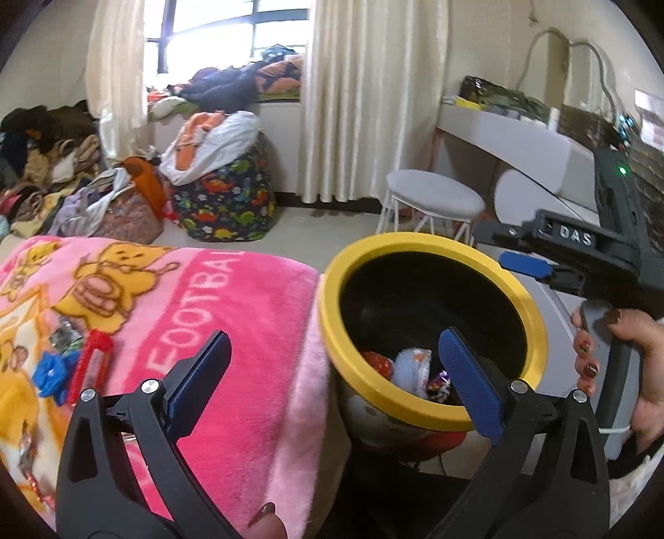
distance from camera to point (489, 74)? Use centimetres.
Around 92.7 centimetres.
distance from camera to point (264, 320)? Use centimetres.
About 25.2 centimetres.
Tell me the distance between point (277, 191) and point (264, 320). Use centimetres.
Somewhere around 131.8 centimetres.
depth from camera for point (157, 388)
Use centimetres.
Close to 6.0 centimetres.
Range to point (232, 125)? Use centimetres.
Point (232, 125) sits about 91.4 centimetres away.
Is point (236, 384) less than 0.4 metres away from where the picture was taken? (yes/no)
Yes
